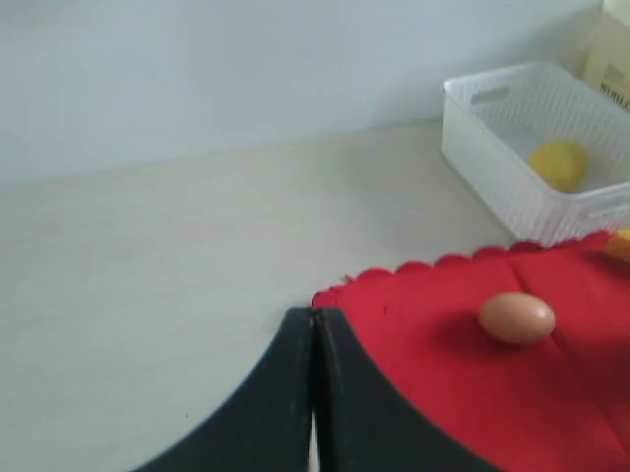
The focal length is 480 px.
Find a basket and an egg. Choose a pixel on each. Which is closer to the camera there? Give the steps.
Basket: at (504, 112), depth ≈ 60.2 cm
Egg: at (515, 317), depth ≈ 38.1 cm
Compare the depths: 38.1 < 60.2
Closer: egg
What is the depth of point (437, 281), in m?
0.435
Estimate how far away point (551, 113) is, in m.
0.583
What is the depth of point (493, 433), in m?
0.352
